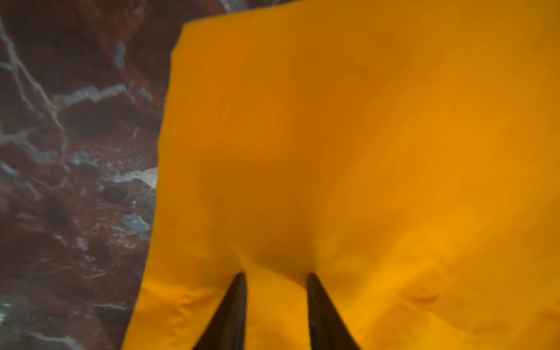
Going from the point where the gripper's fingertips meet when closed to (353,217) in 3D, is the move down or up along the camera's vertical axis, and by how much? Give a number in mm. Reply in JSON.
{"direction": "up", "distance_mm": 32}

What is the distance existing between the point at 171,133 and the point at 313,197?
6.4 centimetres

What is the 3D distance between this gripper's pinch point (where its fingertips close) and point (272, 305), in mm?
16

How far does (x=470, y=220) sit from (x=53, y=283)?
19.7 cm

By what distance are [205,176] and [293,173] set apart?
0.038 metres

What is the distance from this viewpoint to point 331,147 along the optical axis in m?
0.082

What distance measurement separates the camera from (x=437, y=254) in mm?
93

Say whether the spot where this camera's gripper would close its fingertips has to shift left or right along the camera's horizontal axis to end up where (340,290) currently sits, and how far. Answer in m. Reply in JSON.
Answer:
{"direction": "right", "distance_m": 0.032}

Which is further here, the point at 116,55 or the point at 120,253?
the point at 120,253

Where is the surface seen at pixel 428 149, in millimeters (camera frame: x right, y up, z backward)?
(62, 9, -81)

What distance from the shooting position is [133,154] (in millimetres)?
81

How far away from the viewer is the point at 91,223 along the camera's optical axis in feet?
0.287

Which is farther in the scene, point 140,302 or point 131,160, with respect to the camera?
point 140,302

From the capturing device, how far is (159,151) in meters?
0.082

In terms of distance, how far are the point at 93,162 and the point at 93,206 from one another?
0.064 feet

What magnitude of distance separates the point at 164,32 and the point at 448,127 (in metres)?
0.113

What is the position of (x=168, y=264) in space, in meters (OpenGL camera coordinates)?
(-0.053, -0.041, -0.094)

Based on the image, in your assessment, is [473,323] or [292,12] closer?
[292,12]

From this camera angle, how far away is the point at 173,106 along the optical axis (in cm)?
7.7

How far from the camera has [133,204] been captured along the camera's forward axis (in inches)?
3.45

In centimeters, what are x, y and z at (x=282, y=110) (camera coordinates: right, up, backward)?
(0.1, 2.4, -7.7)

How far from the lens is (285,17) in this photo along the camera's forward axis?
0.071m

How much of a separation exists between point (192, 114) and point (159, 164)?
25 millimetres

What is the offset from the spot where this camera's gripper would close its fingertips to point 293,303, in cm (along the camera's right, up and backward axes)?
(0.9, -1.2, -0.8)

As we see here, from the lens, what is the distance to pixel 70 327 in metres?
0.103
